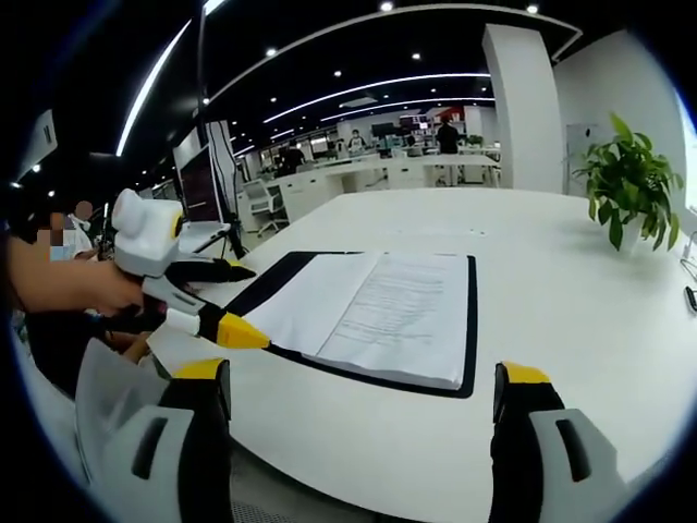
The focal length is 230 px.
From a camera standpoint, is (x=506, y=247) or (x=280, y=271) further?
(x=280, y=271)

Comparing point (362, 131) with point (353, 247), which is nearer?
point (353, 247)

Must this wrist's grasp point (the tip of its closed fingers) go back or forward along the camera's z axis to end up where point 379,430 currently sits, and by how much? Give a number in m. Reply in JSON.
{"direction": "forward", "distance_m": 0.067}

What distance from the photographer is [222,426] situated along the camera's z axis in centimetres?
6.0

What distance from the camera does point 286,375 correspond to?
27.5 centimetres

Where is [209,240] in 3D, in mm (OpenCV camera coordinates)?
(-398, -74, 524)

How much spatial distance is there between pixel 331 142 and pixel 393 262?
20.046ft

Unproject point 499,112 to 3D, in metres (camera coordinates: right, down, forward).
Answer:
(1.767, -1.938, 1.975)

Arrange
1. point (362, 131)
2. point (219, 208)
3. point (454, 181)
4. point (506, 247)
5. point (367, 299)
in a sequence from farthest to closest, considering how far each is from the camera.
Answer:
point (362, 131) → point (454, 181) → point (219, 208) → point (506, 247) → point (367, 299)

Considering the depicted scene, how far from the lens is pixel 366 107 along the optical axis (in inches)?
205.54

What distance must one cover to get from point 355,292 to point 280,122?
21.107 ft

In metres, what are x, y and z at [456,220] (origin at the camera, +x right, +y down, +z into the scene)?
(0.296, -0.141, 0.634)

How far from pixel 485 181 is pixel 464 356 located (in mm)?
4836

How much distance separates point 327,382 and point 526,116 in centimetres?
295.0

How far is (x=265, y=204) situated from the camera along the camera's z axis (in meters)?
3.13

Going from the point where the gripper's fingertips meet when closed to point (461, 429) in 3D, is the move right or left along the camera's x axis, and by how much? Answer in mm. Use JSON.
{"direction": "right", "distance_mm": 99}

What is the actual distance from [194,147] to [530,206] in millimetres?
5125

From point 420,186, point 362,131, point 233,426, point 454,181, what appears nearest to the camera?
point 233,426

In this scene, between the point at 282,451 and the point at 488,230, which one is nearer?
the point at 282,451

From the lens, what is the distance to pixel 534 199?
2.384 feet

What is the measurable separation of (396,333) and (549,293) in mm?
281

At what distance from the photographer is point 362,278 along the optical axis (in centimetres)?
43.5

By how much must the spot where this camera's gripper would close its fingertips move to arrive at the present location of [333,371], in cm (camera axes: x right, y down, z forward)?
(-3.5, 7.0, 14.8)

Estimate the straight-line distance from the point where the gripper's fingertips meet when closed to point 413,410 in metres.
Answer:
0.13

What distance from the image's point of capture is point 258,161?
5.34 metres

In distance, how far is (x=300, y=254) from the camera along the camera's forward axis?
2.042 feet

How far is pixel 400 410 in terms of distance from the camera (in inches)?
8.24
